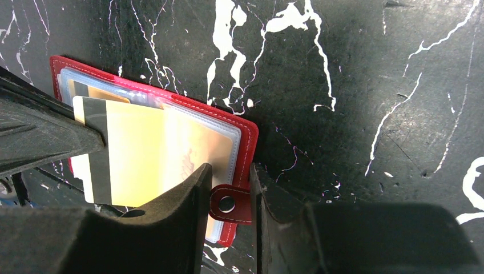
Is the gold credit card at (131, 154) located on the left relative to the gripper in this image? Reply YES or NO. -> YES
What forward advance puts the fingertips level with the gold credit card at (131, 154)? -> 1.5 cm forward.
